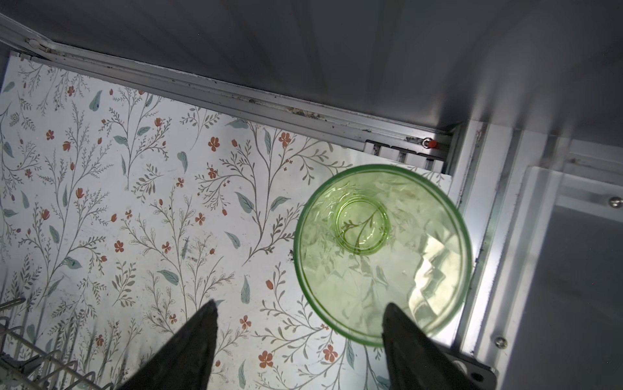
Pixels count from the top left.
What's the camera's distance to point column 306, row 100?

I'd say 300 mm.

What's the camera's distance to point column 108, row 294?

I'd say 311 mm.

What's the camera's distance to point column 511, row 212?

I'd say 214 mm.

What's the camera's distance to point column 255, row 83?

I'd say 297 mm.

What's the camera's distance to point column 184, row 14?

I'd say 199 mm.

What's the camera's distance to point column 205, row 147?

I'd say 288 mm.

